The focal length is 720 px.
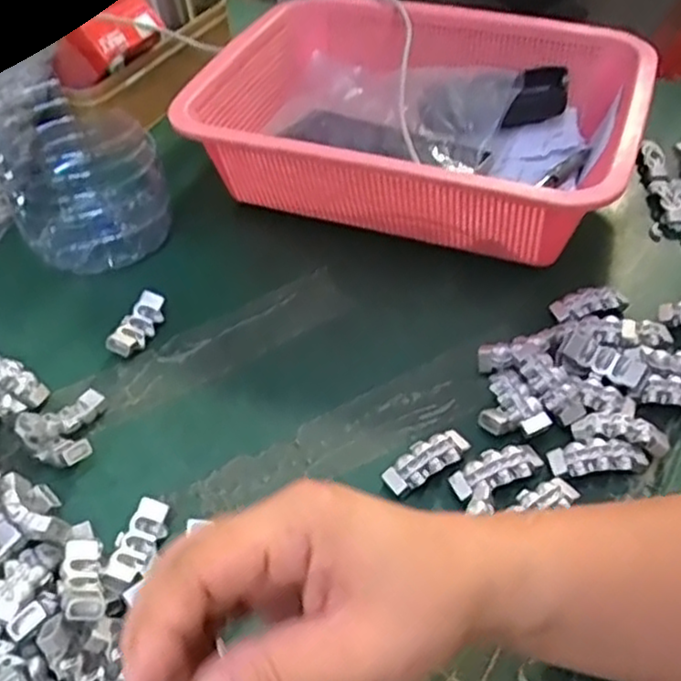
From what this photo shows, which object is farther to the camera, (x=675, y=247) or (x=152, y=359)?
(x=675, y=247)

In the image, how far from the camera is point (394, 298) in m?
0.472

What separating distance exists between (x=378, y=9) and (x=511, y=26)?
4.23 inches

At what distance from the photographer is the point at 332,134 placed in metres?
0.510

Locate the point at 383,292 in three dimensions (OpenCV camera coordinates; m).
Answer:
(0.029, -0.032, 0.477)

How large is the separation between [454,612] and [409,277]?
0.963ft

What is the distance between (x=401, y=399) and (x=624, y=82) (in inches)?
11.16

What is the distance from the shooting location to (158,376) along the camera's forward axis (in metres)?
0.432

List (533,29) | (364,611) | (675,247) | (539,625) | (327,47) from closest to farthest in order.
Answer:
1. (364,611)
2. (539,625)
3. (675,247)
4. (533,29)
5. (327,47)

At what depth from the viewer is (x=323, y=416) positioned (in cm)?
40.5

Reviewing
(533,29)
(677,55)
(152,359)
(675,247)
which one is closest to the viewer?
(152,359)

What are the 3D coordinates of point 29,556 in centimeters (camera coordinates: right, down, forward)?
(-14.5, 10.0, 33.7)

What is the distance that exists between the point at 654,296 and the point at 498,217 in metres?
0.115

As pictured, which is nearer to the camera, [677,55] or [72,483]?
[72,483]

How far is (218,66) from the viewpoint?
20.87 inches

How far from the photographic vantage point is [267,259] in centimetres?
50.1

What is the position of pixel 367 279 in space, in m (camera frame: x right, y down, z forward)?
(0.018, -0.041, 0.485)

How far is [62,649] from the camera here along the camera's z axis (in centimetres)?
29.6

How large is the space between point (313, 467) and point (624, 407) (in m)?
0.171

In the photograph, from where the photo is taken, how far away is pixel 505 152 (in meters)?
0.523

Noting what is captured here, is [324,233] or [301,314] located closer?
[301,314]

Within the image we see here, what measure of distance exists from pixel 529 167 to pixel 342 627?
1.270 ft

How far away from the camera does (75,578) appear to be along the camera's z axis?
1.070ft
